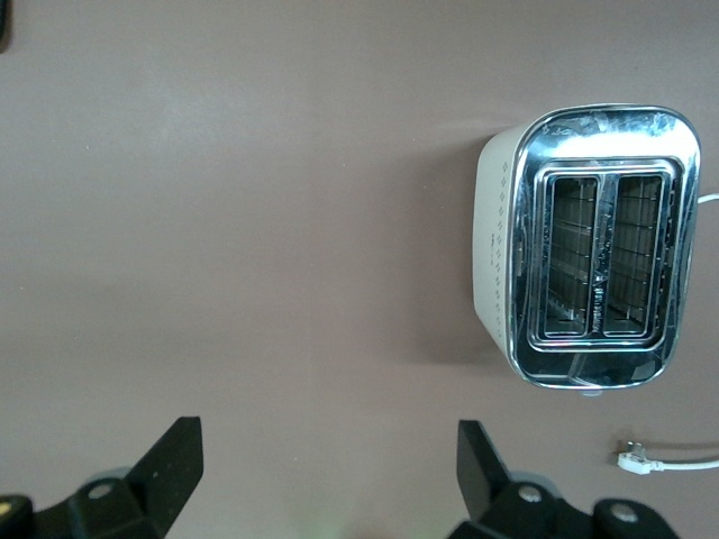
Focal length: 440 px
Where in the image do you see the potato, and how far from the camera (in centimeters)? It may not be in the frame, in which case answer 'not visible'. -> not visible
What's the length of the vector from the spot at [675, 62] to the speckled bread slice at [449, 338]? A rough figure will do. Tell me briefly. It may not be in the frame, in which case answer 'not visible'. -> not visible
